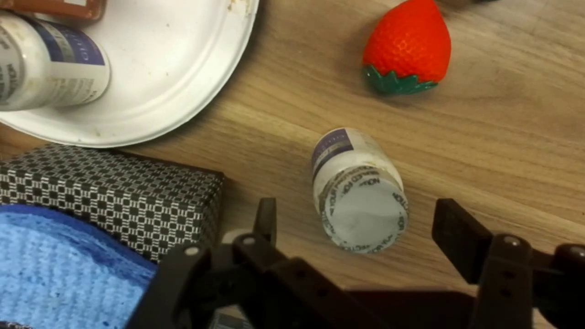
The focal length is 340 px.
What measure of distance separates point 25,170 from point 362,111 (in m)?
0.195

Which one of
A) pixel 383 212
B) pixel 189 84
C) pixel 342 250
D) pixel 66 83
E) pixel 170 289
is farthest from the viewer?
pixel 342 250

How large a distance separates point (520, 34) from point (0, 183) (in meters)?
0.305

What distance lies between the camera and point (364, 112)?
0.721 feet

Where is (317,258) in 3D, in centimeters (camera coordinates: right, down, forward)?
(1.8, 7.1, 26.0)

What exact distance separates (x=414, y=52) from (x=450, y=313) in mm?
126

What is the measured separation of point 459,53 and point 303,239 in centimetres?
16.4

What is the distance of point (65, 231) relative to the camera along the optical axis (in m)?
0.169

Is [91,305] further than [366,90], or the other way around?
[366,90]

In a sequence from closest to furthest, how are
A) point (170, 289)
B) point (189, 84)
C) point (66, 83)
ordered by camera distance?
point (170, 289) < point (66, 83) < point (189, 84)

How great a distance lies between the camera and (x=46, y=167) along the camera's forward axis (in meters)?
0.185

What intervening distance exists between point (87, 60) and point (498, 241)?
0.713ft

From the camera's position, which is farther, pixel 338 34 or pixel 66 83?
pixel 338 34

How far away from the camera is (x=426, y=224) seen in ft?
0.807

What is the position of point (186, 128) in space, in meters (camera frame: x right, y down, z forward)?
(-0.073, -0.026, 0.227)

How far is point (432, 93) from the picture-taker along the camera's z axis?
21.4 centimetres

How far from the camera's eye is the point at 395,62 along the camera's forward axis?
17.0 centimetres

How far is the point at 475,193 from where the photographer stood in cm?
23.6

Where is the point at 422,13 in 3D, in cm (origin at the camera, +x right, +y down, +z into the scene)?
(6.4, -7.7, 16.8)

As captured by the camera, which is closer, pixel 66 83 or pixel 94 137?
pixel 66 83

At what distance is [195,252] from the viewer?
0.355 feet

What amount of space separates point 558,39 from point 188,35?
0.223 meters

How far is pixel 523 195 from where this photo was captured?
0.770ft
